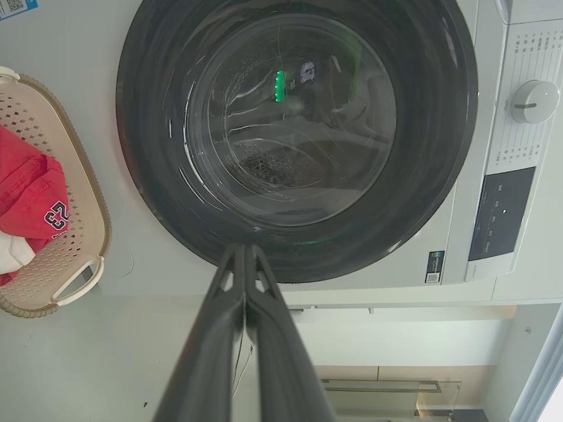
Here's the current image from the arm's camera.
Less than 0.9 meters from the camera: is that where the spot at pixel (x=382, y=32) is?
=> yes
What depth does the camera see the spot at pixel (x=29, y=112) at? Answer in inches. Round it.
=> ~15 inches
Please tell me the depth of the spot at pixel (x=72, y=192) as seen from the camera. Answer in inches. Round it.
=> ~18 inches
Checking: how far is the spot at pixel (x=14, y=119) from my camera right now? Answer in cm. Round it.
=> ~37 centimeters
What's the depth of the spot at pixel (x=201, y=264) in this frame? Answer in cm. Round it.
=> ~54 centimeters
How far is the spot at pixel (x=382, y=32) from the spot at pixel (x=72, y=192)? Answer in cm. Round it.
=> ~51 centimeters
